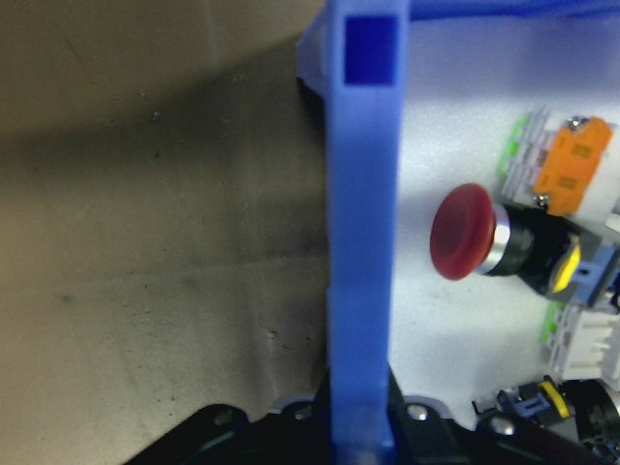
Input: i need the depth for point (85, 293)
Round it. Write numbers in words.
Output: twenty-one centimetres
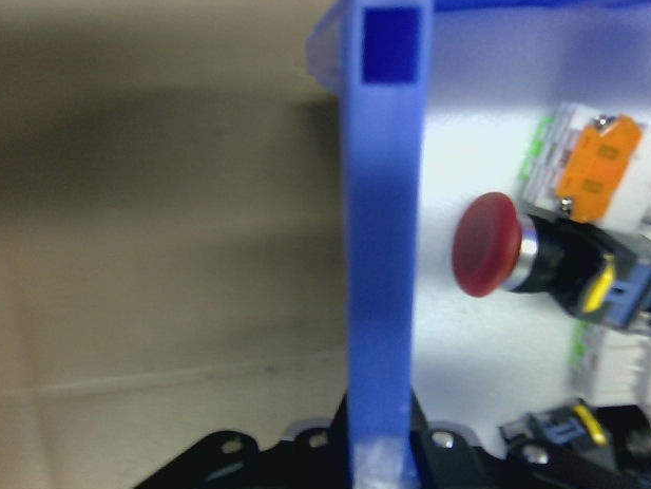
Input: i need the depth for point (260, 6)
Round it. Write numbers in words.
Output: twenty-five centimetres
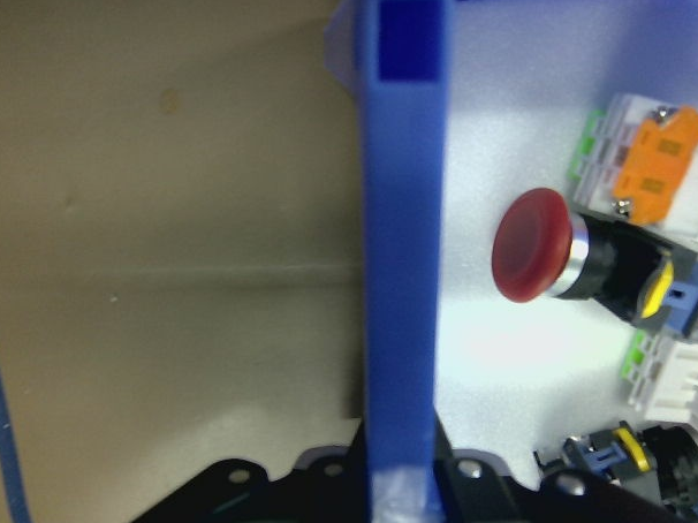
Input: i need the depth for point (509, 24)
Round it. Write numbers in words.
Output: eighteen centimetres
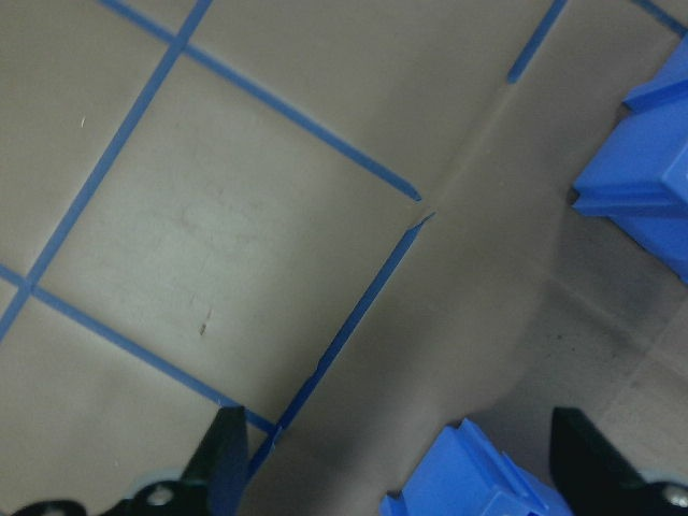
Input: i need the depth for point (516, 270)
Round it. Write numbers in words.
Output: forty-three centimetres
